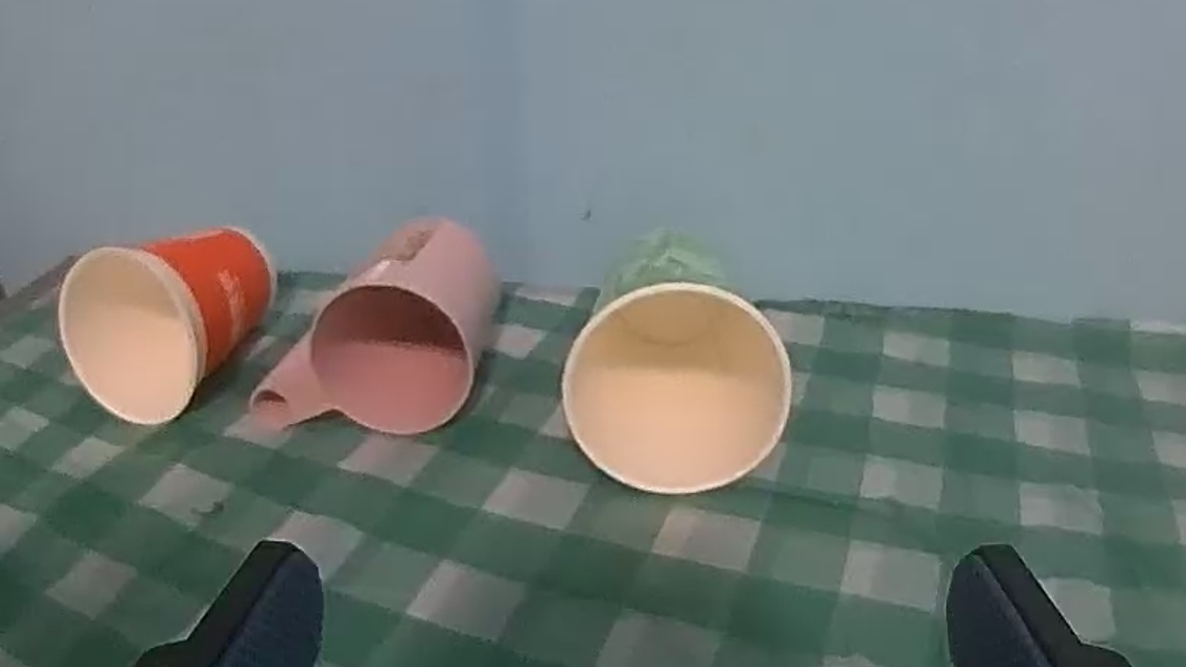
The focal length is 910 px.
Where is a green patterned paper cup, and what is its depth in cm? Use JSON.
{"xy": [676, 383], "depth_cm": 38.6}
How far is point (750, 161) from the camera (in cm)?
46.7
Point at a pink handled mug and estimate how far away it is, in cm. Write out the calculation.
Location: (392, 344)
Endpoints: (328, 297), (463, 404)
Size in pixels = sqrt((463 - 328)^2 + (404 - 297)^2) = 172 px
Physical size: about 7.6 cm
Depth = focal length * physical size / size in pixels = 910 * 7.6 / 172 = 40.2 cm
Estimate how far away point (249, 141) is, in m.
0.523
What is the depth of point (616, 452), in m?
0.354
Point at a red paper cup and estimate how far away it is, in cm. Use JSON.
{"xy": [148, 318], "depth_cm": 41.6}
